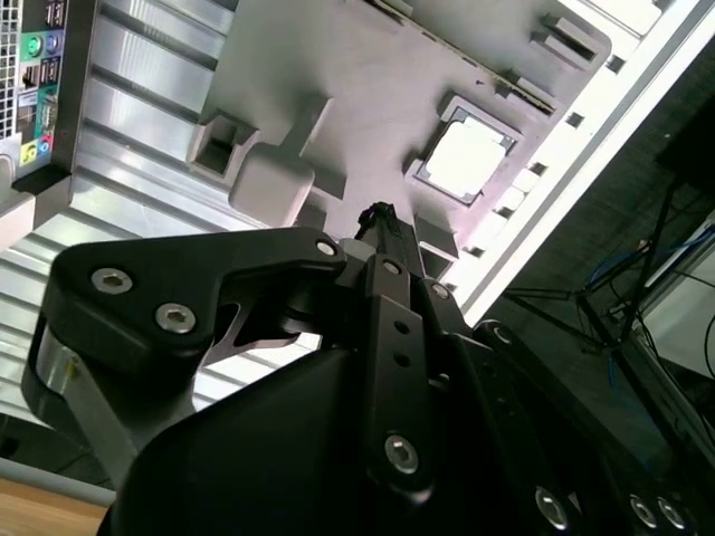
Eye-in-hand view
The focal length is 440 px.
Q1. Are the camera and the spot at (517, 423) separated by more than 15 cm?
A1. No.

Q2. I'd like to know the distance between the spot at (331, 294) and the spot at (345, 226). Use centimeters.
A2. 23.3 cm.

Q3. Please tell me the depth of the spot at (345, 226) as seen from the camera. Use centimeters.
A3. 34.7 cm.

